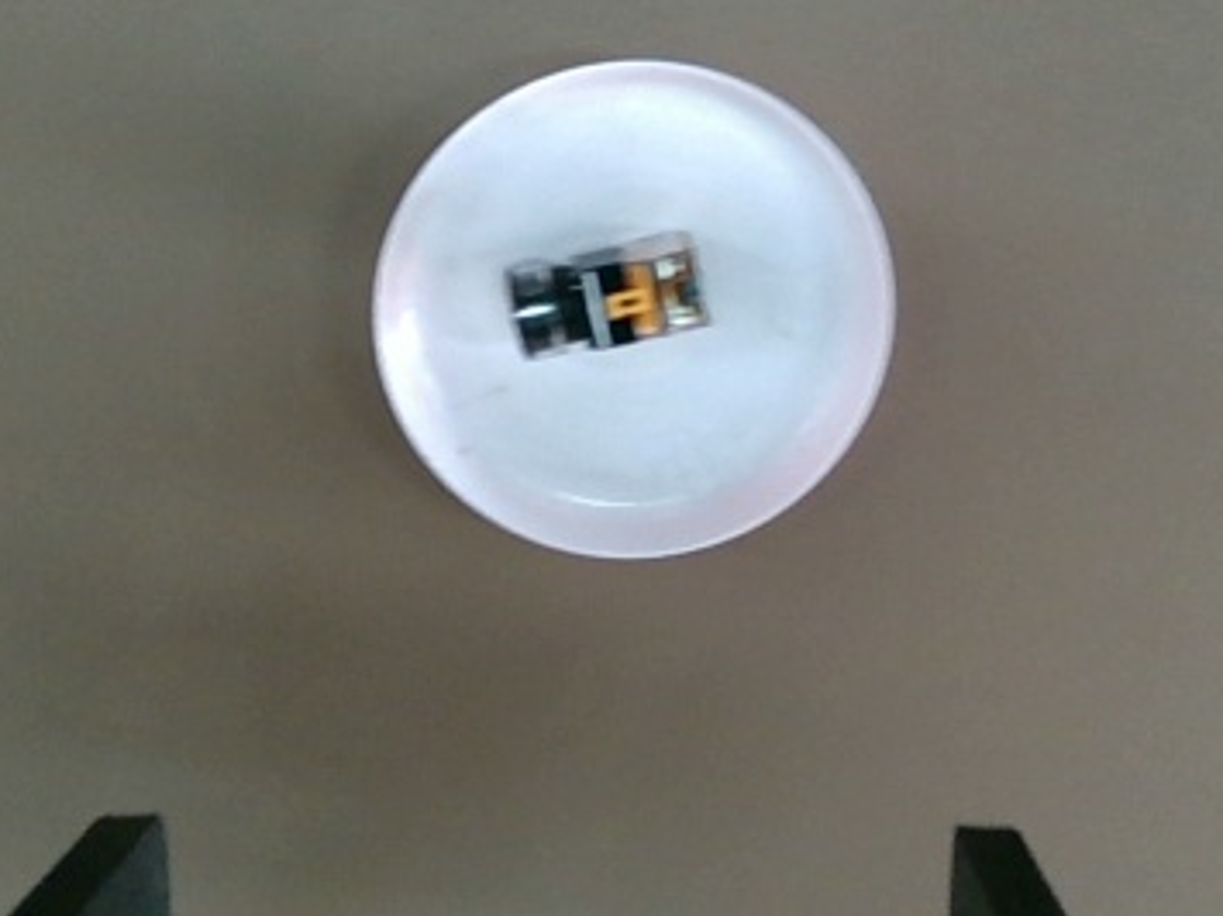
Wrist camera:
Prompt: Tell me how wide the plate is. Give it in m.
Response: About 0.19 m.

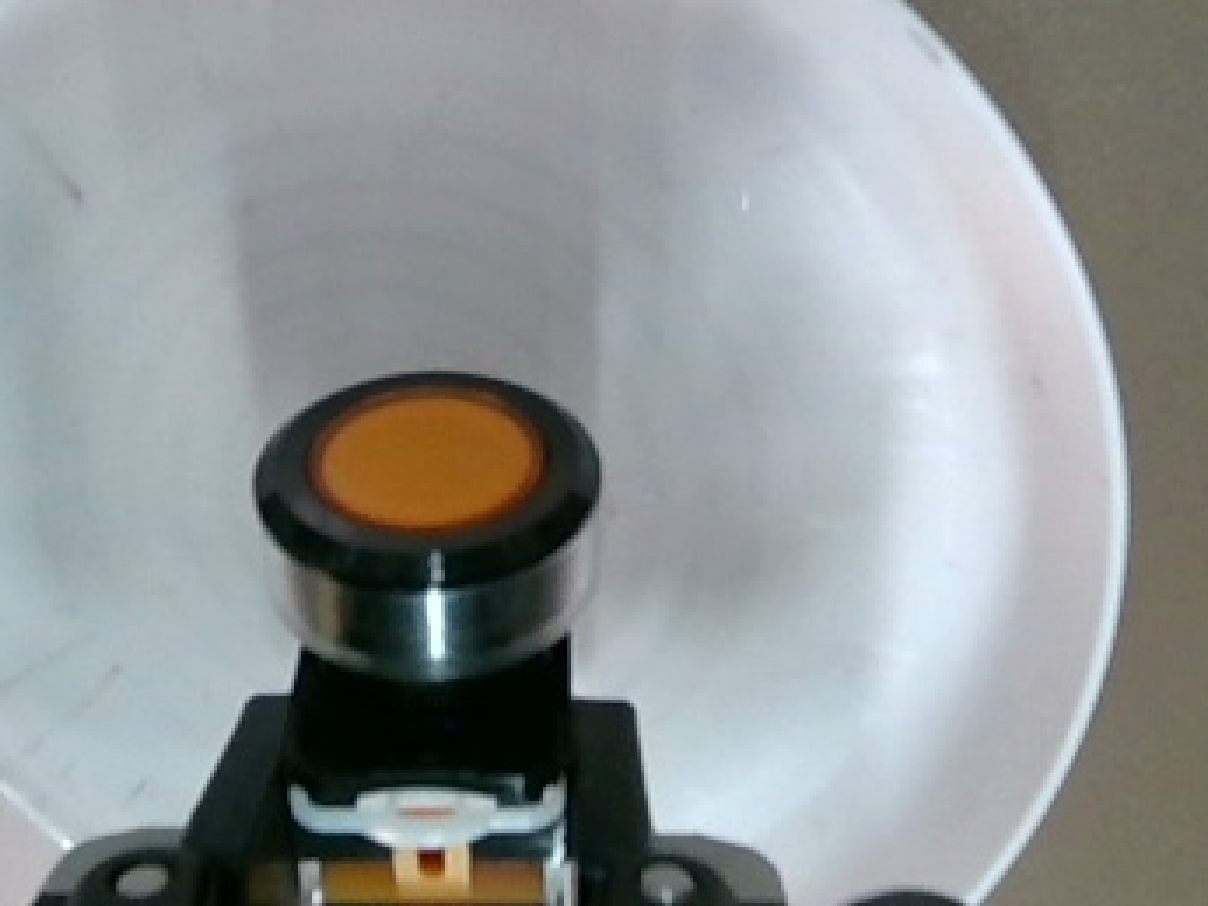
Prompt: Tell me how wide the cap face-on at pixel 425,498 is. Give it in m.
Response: About 0.03 m.

